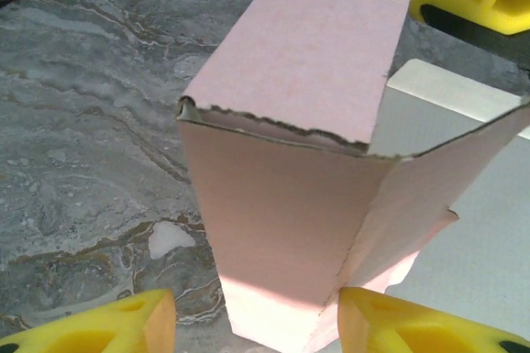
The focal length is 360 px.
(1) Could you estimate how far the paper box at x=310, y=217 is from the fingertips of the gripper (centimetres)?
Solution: 4.4cm.
